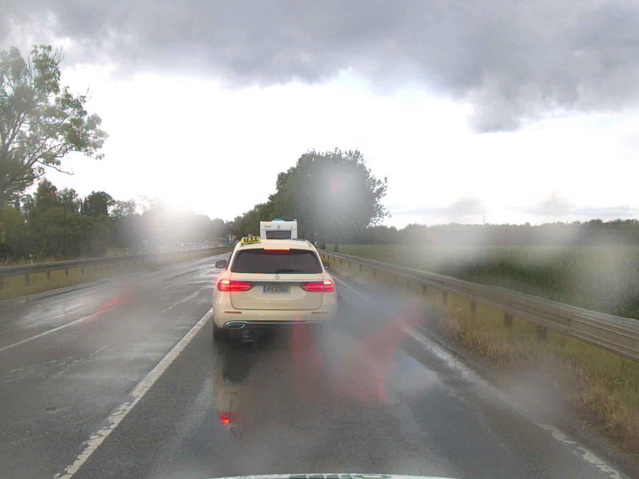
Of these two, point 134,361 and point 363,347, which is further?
point 363,347

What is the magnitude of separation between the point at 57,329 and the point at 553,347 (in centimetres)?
787

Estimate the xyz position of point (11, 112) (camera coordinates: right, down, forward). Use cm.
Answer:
(-1478, -582, 3062)

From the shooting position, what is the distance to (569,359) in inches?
295

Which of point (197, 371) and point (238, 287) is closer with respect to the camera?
point (197, 371)

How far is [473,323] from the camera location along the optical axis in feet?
33.1

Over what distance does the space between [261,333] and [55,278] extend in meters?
19.4

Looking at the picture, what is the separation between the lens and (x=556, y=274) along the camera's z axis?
84.5 feet

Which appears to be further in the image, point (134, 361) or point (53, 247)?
point (53, 247)

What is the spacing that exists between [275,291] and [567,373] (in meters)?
3.81

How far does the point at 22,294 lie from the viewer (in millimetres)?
18463

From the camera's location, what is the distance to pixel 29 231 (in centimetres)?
6174

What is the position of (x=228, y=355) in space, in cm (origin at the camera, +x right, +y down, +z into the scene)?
(-120, 145, 847)

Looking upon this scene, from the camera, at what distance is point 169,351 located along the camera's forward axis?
28.7 feet

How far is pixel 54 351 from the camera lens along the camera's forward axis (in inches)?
341

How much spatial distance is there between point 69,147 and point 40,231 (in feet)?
93.7

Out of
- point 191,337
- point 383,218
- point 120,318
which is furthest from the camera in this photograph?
point 383,218

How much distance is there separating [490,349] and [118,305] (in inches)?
380

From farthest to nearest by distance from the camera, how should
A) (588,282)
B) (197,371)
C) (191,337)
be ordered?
1. (588,282)
2. (191,337)
3. (197,371)

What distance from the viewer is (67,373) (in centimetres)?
731

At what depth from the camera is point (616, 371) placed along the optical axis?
259 inches

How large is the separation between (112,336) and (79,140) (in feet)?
75.6

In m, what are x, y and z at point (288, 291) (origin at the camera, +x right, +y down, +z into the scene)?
(-0.41, 0.66, 8.70)
